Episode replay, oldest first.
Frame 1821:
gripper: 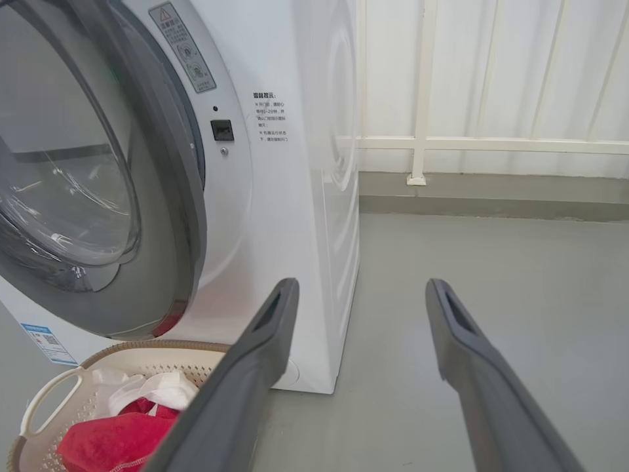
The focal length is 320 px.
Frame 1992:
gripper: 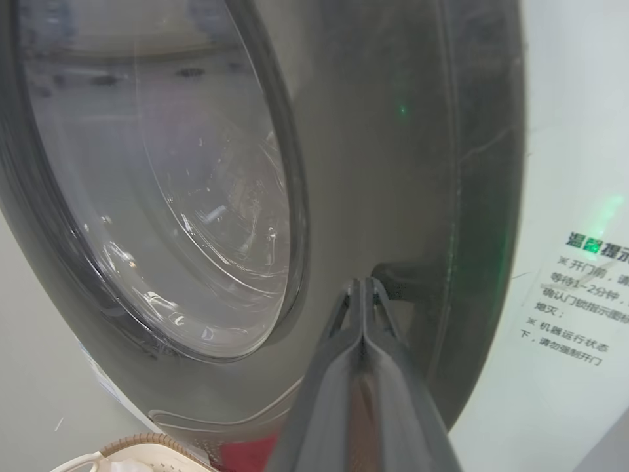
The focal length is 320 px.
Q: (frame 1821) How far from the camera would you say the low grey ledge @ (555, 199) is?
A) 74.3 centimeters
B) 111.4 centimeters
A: B
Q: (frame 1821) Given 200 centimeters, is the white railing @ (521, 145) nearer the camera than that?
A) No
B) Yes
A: B
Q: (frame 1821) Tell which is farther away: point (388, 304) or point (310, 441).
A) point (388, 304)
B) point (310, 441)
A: A
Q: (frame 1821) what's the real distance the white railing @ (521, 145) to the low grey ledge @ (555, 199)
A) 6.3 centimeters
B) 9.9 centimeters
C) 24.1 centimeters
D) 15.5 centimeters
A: C
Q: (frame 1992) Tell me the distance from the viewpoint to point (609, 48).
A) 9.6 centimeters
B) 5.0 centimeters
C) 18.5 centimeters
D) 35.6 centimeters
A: A
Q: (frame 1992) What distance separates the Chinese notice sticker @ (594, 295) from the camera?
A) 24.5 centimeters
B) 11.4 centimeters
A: B
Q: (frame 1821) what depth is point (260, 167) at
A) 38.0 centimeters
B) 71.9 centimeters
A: A
